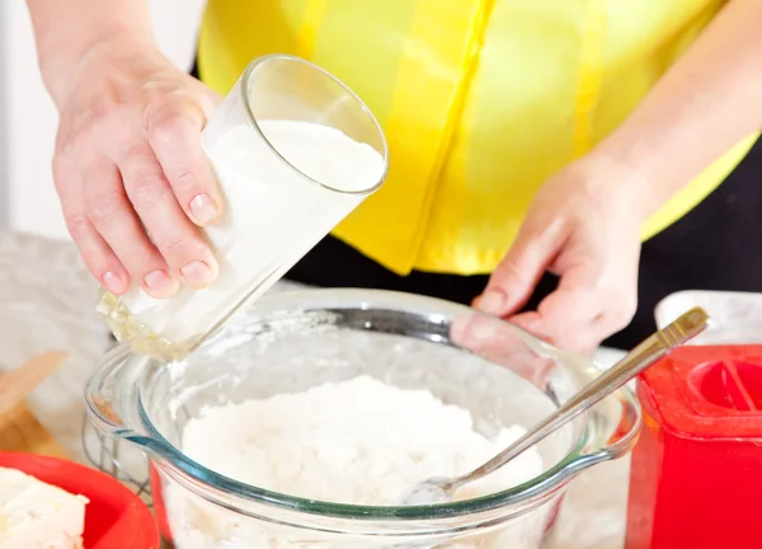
**Which is farther out, the spot at pixel (393, 202) or the metal spoon?**
The spot at pixel (393, 202)

**How far from the camera would you say the clear drinking glass is? Use centimetres. Roughly is fine.**
63 centimeters

**Give the depth of the glass bowl rim relative to the camera. Use centimetres. Roughly is fine.**
59 centimeters

**I want to know how far the clear drinking glass at (268, 197) is from the metal spoon at (572, 407). Use centimetres. Roughly is fine.**
17 centimeters

